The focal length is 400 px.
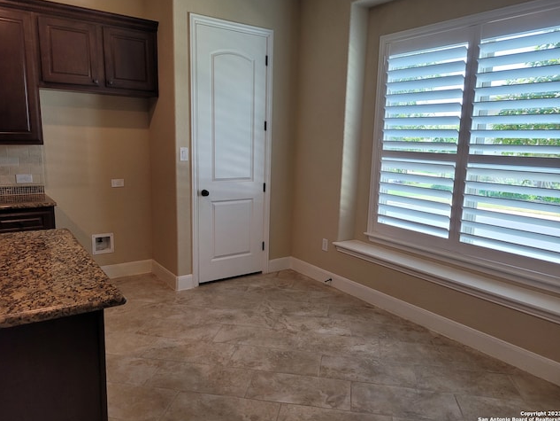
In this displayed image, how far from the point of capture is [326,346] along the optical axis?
9.57 feet

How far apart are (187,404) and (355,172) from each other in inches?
102

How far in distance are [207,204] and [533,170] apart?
8.99 feet

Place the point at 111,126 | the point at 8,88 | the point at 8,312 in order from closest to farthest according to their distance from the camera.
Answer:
the point at 8,312 → the point at 8,88 → the point at 111,126

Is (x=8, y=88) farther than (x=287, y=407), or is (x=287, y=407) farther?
(x=8, y=88)

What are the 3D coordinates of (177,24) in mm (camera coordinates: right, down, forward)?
(-902, -1633, 3527)

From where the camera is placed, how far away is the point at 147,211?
14.3 feet

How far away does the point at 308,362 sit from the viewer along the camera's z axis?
107 inches

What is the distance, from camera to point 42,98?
365 centimetres

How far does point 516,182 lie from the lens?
9.10ft

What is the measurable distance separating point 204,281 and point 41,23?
8.82 feet

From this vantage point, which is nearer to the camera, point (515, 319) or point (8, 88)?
point (515, 319)

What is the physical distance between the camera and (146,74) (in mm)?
3859

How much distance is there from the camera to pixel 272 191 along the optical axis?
441 centimetres

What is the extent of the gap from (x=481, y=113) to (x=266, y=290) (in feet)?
8.00

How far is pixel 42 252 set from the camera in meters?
1.77

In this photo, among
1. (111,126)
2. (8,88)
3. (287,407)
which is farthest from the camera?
(111,126)

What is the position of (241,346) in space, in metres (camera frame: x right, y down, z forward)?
(-0.27, 0.98, 2.89)

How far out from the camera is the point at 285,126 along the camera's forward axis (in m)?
4.38

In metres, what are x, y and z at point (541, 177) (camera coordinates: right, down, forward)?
(1.72, -0.21, 2.63)

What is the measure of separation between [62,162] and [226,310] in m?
2.12

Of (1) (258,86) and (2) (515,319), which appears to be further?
(1) (258,86)

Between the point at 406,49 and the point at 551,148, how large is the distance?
146 cm
